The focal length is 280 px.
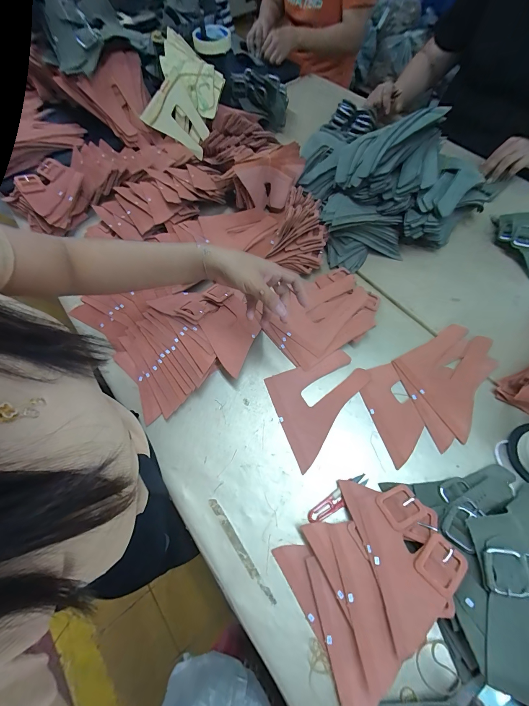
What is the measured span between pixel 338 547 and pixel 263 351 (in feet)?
1.030

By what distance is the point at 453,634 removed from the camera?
33.0 centimetres

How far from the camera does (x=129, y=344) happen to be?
52.1 centimetres

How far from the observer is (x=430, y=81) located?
0.840 metres

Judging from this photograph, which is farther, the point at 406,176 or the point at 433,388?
the point at 406,176

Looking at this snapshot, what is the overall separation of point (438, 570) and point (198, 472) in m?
0.330

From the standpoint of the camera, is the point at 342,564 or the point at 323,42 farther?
the point at 323,42

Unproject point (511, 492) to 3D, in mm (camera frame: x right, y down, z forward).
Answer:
(346, 195, 394)

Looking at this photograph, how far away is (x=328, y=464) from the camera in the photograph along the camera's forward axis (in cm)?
43.1

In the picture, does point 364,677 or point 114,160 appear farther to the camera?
point 114,160

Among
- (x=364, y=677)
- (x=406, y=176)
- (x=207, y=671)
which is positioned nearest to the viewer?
(x=364, y=677)

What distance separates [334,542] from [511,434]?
322 mm

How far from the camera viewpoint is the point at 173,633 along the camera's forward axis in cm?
87.0

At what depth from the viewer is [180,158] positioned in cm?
70.4

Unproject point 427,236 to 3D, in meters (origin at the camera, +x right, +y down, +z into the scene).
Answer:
(0.323, -0.231, 0.559)

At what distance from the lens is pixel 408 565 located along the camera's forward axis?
1.115 ft

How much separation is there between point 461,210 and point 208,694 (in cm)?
93.8

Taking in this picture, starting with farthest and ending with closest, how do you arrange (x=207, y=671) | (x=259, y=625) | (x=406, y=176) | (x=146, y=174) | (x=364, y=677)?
(x=146, y=174) → (x=406, y=176) → (x=207, y=671) → (x=259, y=625) → (x=364, y=677)

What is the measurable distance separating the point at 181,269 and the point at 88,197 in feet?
1.718

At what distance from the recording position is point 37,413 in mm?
208

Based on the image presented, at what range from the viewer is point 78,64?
665mm

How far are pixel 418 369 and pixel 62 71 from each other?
1.044 meters

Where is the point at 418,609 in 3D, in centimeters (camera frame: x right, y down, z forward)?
(17.6, 29.3, 32.2)
